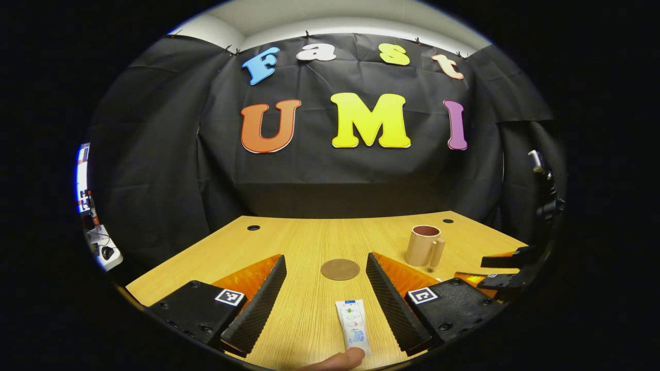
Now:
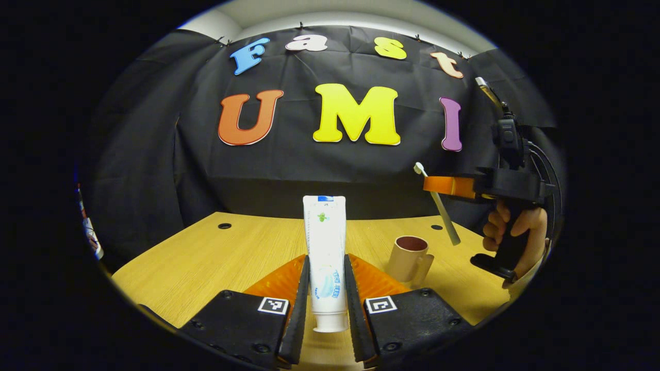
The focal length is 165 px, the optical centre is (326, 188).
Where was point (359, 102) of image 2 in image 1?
[371, 109]
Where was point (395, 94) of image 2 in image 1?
[403, 100]
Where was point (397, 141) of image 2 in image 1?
[407, 144]
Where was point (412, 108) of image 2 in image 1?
[419, 113]
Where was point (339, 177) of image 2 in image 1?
[358, 179]
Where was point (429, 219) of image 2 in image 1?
[441, 214]
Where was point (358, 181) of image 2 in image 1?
[375, 182]
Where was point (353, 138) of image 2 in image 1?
[369, 143]
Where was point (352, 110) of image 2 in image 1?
[365, 117]
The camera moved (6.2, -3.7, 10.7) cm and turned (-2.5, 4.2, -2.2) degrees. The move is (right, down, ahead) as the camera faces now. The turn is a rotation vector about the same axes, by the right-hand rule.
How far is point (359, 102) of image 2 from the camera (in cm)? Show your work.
Same point in image 1: (371, 109)
Lens distortion: too large to triangulate
Depth by eye ≈ 57.4 cm
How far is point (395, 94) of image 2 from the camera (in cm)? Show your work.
Same point in image 1: (403, 100)
Lens distortion: too large to triangulate
Depth by eye ≈ 57.0 cm
